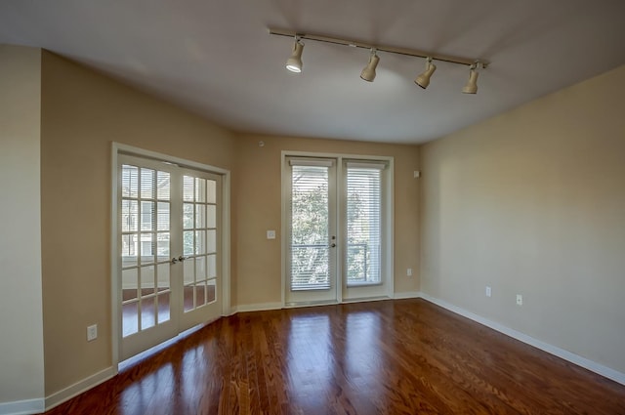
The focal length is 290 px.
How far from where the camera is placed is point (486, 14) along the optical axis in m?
1.77

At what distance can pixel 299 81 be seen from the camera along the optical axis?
2.63 m

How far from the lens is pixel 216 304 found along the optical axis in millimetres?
3914

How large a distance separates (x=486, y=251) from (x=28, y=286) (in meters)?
4.56

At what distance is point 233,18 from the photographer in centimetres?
180

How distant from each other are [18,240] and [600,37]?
426cm

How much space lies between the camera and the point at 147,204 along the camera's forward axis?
295 cm

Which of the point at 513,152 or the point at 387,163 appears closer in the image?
the point at 513,152

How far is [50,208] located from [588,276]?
4487mm

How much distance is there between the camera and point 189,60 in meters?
2.28

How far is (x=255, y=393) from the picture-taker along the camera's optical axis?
2.28 metres

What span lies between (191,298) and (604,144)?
14.6 ft

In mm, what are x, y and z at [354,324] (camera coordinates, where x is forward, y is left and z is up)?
(3734, -531, -1498)

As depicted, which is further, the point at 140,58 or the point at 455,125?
the point at 455,125

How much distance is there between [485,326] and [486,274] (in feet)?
2.11

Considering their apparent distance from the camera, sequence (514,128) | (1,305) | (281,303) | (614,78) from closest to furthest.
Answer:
(1,305), (614,78), (514,128), (281,303)

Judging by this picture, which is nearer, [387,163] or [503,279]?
[503,279]

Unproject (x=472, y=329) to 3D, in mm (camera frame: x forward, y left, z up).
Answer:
(3576, -1955, -1495)

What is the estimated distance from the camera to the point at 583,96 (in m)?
2.70

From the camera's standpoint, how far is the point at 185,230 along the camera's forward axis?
3426mm

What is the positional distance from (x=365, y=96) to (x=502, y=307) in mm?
2957

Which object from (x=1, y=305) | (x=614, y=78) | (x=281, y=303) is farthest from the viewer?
(x=281, y=303)

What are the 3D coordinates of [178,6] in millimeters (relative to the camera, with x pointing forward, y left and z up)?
(1690, 777, 1164)
